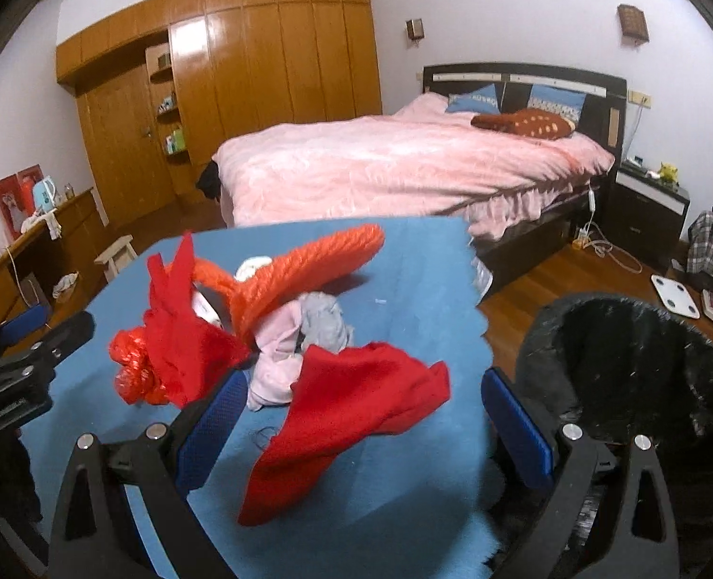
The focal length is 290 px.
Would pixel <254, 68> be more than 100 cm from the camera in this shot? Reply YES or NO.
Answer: YES
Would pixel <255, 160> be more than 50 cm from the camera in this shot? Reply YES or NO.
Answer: YES
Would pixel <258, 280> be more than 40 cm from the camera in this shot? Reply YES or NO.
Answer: NO
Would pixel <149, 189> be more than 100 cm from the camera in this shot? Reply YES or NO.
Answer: YES
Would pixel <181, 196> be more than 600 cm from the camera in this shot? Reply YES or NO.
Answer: NO
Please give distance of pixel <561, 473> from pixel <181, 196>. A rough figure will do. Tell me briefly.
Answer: Roughly 344 cm.
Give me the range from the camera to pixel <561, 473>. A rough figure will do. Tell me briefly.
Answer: I'd say 5 cm.
